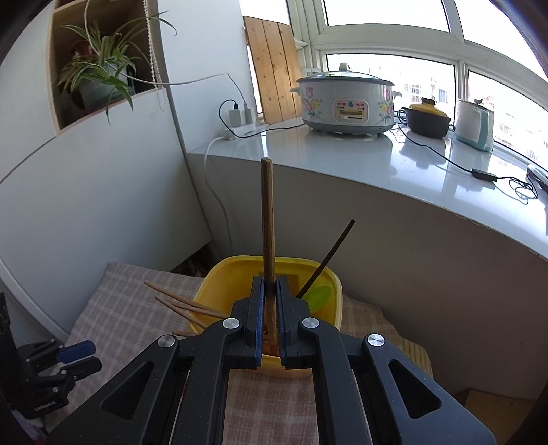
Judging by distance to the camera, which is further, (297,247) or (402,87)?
(402,87)

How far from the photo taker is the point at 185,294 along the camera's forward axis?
0.368 m

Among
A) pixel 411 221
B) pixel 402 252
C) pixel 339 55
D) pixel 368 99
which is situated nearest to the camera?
pixel 411 221

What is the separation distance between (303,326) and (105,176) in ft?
1.745

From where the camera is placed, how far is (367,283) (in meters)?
0.326

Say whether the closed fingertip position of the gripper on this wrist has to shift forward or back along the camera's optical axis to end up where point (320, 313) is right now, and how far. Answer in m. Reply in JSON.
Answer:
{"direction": "forward", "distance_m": 0.082}

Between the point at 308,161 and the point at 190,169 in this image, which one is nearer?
the point at 308,161

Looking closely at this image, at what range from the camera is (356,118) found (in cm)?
39.3

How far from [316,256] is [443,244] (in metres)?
0.228

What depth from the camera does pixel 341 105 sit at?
0.387m

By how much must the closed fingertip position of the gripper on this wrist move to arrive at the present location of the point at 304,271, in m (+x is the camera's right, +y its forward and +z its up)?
(0.037, 0.098, -0.012)

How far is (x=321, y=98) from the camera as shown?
40.4cm

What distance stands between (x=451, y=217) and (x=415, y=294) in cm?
14.3

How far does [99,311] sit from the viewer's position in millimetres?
332

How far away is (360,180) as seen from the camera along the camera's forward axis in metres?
0.257

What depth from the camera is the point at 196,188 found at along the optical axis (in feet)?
1.909

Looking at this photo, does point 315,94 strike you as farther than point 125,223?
No

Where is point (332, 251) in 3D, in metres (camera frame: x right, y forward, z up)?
(0.061, 0.201, -0.023)

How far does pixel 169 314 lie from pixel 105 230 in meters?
0.290

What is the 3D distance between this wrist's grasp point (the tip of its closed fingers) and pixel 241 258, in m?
0.115

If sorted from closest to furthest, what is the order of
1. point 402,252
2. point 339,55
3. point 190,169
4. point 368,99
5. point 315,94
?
1. point 402,252
2. point 368,99
3. point 315,94
4. point 190,169
5. point 339,55

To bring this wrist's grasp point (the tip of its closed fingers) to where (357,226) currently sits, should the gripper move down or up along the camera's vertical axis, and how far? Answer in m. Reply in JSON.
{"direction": "up", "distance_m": 0.039}

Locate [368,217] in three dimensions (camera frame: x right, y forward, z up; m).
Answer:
(0.135, 0.269, 0.014)

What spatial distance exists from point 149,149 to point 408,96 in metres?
1.004

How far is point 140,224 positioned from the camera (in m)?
0.493

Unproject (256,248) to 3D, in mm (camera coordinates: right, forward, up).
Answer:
(-35, 516, -50)

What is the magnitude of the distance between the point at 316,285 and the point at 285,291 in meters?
0.132
